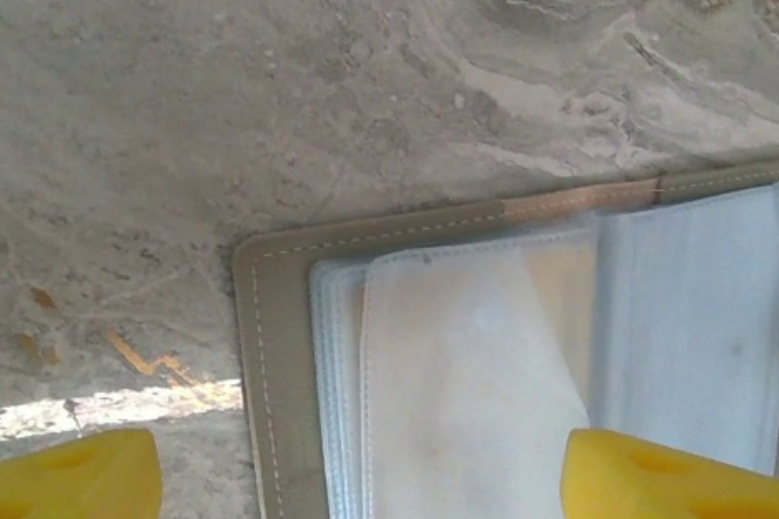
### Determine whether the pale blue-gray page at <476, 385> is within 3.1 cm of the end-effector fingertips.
No

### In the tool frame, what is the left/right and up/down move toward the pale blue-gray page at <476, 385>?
Right by 2.6 cm, down by 2.5 cm

